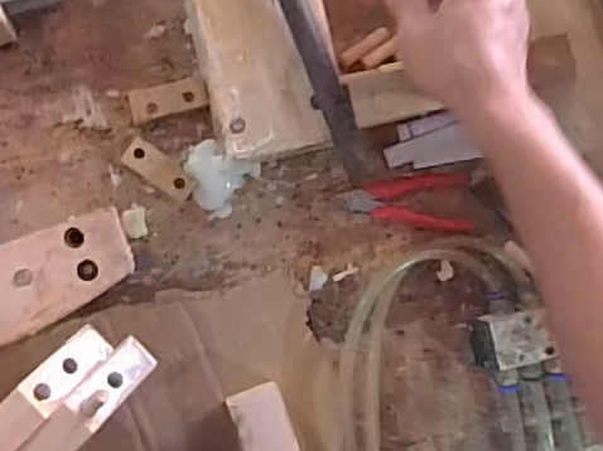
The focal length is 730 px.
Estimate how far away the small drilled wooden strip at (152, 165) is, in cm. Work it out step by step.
Opposite edges: (126, 148), (192, 192)
True size ≈ 6.5 cm
Size in pixels = √((192 - 126)² + (192 - 148)²) = 79 px
Depth = focal length × true size / size in pixels = 730 × 6.5 / 79 = 60.1 cm
